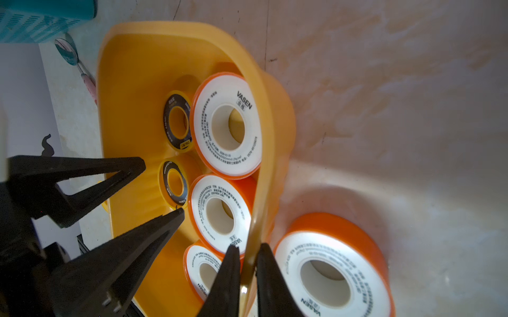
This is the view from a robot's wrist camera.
To line up with the orange-rimmed VASEN tape roll at column 221, row 198, does the gripper go right or left?
left

Is the yellow sealing-tape roll at column 178, row 169 past the 7 cm mark from the gripper's fingertips when measured in a straight line?
Yes.

